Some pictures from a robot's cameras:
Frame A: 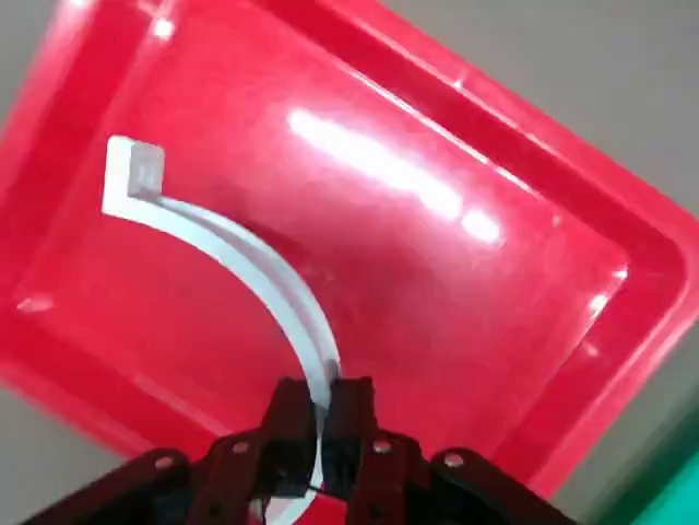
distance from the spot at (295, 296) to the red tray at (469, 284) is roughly 13 centimetres
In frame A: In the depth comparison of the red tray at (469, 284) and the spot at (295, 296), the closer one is the spot at (295, 296).
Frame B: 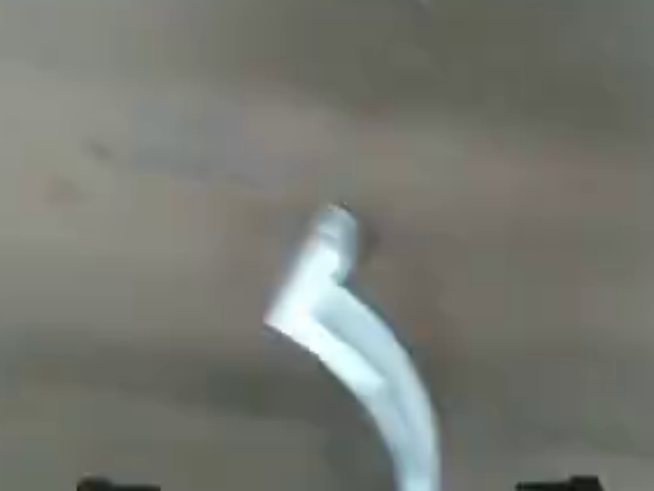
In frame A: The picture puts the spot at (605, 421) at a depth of 21 centimetres.
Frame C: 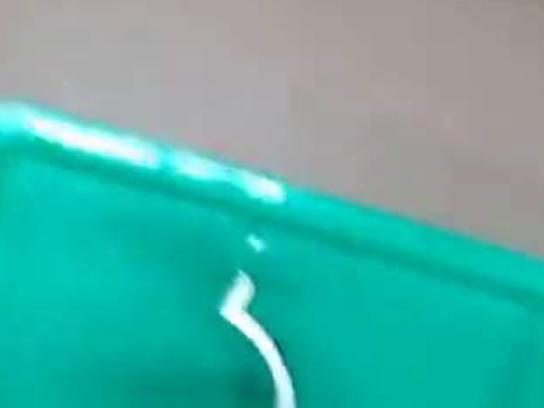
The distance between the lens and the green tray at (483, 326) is 35 centimetres.
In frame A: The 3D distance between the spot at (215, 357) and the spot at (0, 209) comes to 13 centimetres.
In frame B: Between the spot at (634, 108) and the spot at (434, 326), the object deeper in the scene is the spot at (434, 326).
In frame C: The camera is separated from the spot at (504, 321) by 35 centimetres.
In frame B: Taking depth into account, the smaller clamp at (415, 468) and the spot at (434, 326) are 3 centimetres apart.
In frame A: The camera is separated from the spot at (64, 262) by 24 centimetres.
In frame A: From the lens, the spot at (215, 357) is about 25 centimetres away.
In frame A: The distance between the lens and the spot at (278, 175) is 23 centimetres.
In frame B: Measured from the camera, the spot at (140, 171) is 19 centimetres away.
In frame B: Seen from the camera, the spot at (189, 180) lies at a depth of 19 centimetres.
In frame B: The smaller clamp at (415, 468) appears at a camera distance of 20 centimetres.
